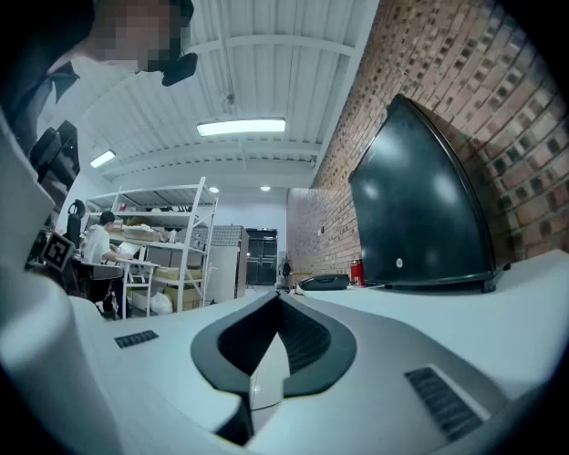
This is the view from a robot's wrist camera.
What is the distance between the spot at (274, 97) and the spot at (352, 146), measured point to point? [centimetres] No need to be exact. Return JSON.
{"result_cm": 127}
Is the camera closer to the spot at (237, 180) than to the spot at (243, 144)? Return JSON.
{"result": false}
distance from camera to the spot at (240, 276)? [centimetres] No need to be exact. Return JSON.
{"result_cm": 288}
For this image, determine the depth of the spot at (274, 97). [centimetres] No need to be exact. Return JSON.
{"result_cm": 141}
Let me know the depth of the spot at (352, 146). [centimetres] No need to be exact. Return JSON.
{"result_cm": 114}
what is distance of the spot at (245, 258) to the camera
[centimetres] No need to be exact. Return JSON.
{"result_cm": 344}
